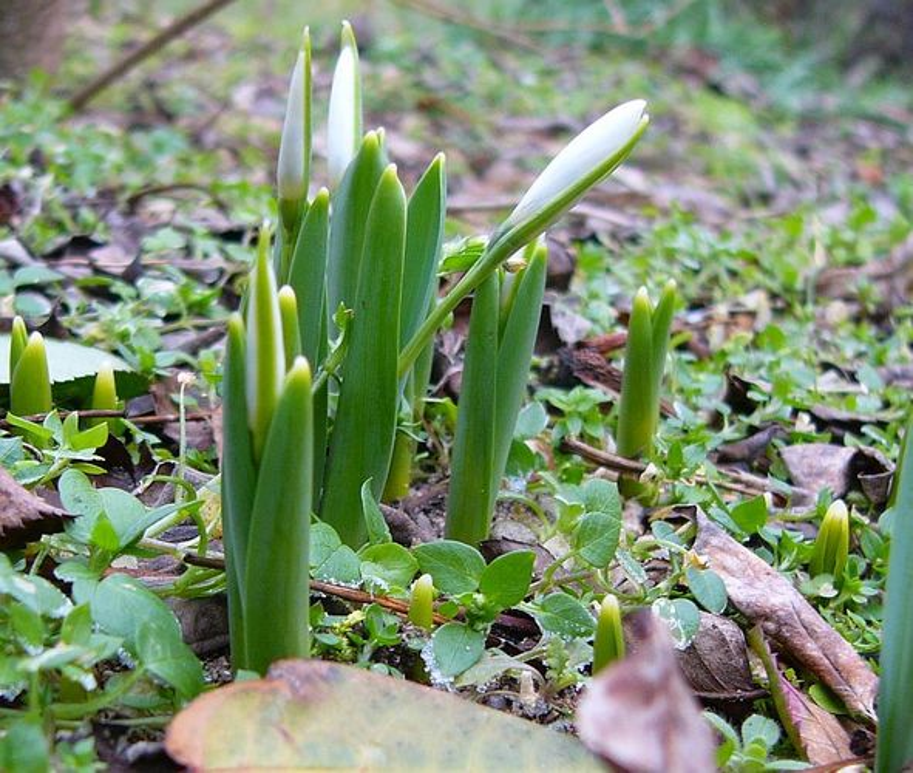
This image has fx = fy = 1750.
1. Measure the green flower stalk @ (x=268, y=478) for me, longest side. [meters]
0.057 m.
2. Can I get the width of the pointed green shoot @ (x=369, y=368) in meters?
0.008 m.
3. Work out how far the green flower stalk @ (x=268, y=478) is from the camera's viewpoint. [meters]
0.225 m.
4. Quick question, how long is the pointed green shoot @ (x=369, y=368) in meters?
0.058 m.
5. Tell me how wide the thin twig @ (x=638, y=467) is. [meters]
0.002 m.
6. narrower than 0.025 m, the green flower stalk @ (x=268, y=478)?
Yes.
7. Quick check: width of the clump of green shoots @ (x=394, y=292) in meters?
0.041 m.
